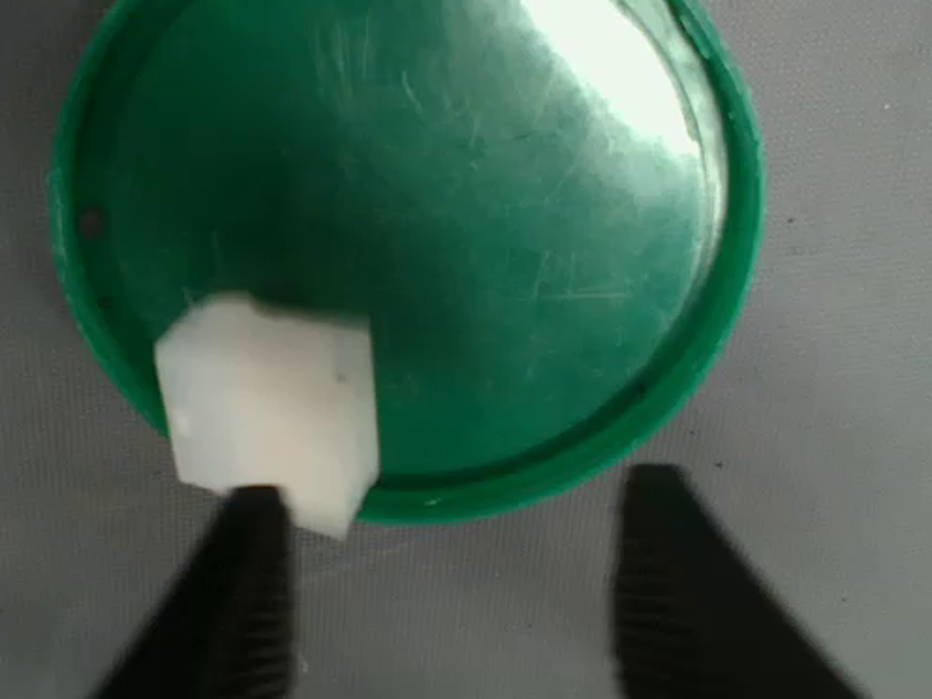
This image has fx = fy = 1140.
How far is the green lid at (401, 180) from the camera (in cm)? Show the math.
Actual size: about 8.8 cm
Endpoints: (90, 44), (732, 326)
Size in pixels = sqrt((732 - 90)^2 + (326 - 44)^2) = 701 px
Distance = focal length * actual size / size in pixels = 1140 * 8.8 / 701 = 14.3 cm
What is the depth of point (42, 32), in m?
0.138
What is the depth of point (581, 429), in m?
0.158
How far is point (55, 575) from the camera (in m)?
0.173
